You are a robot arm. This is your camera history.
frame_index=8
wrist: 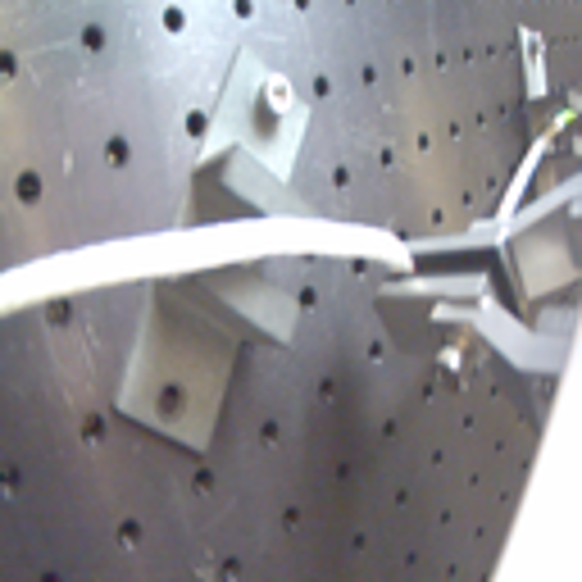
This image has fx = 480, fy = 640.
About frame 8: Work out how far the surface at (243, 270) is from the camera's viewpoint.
approximately 11.1 centimeters
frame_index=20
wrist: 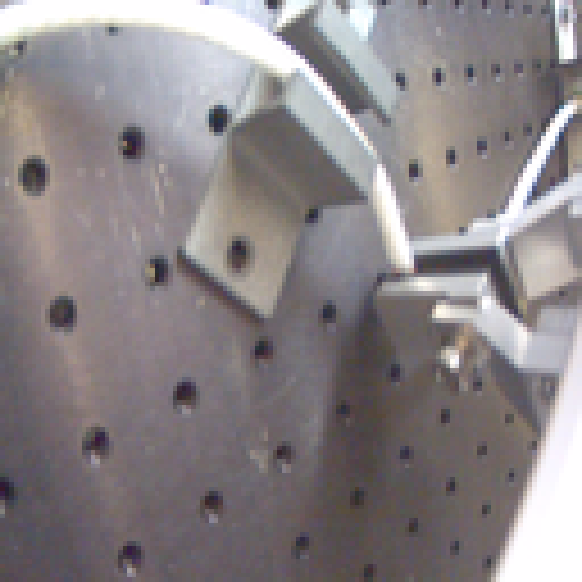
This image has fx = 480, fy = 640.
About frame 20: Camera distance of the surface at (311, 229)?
approximately 14.3 centimeters
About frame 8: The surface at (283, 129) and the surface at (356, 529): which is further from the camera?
the surface at (356, 529)
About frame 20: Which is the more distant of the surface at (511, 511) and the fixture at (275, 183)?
the surface at (511, 511)
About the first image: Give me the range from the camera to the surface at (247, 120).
approximately 14.1 centimeters
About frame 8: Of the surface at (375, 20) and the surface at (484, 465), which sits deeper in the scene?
the surface at (484, 465)
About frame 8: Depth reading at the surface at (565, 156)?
approximately 25.6 centimeters
